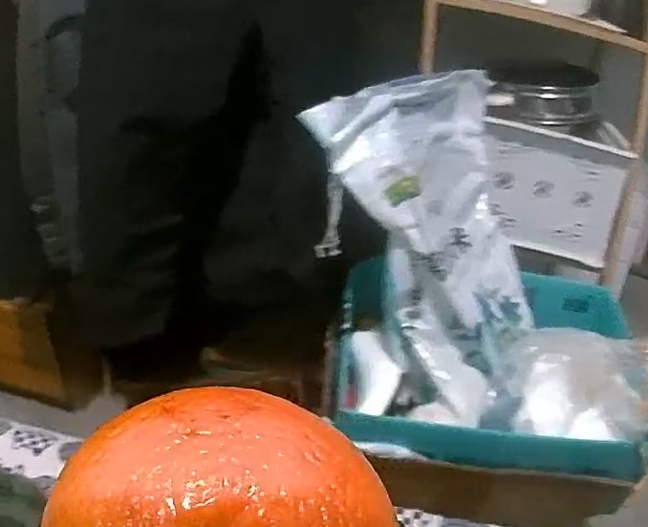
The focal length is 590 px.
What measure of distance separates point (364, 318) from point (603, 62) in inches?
25.51

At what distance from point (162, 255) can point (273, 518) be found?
1.893 feet

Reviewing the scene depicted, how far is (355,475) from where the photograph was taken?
0.085 meters

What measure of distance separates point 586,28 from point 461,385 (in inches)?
18.80

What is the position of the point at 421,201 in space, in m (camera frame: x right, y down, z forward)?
(0.092, -0.061, 0.557)

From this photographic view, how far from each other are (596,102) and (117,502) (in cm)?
101.1

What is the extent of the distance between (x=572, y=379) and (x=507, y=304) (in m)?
0.125

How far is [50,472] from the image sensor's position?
0.406 meters

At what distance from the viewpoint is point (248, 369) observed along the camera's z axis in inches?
35.80

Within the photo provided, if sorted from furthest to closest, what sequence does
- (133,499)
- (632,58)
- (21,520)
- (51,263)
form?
(632,58)
(51,263)
(21,520)
(133,499)

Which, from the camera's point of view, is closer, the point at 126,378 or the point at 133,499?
the point at 133,499

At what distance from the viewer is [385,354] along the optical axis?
0.638m

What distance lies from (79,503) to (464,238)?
2.001 feet

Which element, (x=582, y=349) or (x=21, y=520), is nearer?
(x=21, y=520)

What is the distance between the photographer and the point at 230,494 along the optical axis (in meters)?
0.073

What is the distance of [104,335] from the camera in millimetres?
639

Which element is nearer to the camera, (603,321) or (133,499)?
(133,499)

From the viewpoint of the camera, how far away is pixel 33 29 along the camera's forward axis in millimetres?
534

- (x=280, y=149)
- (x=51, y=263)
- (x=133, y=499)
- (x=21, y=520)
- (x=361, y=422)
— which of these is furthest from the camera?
(x=51, y=263)

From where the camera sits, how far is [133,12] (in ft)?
1.674

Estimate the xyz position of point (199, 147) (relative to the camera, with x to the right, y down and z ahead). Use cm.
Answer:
(-12.2, -12.0, 58.5)

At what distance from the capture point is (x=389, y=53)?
2.348 ft

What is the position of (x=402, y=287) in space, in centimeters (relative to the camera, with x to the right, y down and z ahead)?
(7.8, 2.2, 58.3)
